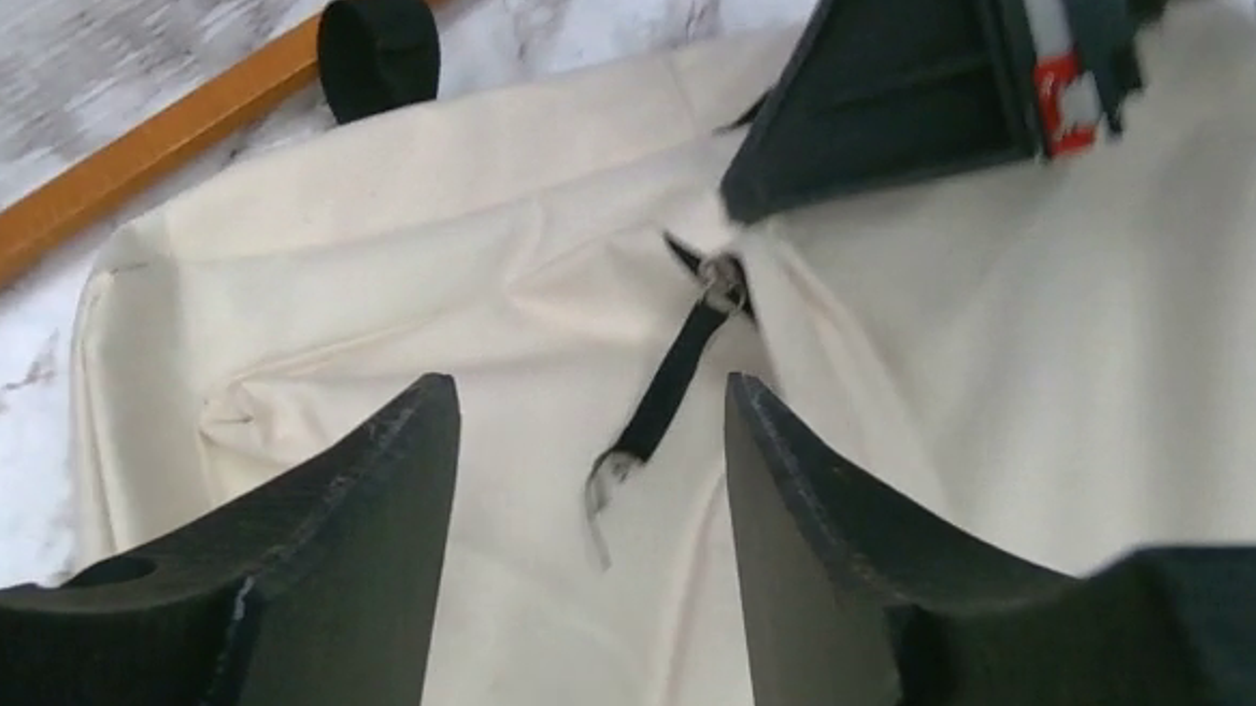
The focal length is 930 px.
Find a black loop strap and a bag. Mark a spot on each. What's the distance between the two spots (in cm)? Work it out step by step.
Black loop strap: at (375, 35), depth ≈ 30.2 cm
Bag: at (1153, 341), depth ≈ 26.6 cm
Difference in the image plane ≈ 25.3 cm
Depth difference = 30.2 - 26.6 = 3.6 cm
Straight-line distance = √(difference in the image plane² + depth difference²) = √(25.3² + 3.6²) = 25.6 cm
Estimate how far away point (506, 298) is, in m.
0.272
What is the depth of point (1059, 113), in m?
0.189
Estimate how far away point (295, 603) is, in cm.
7.4
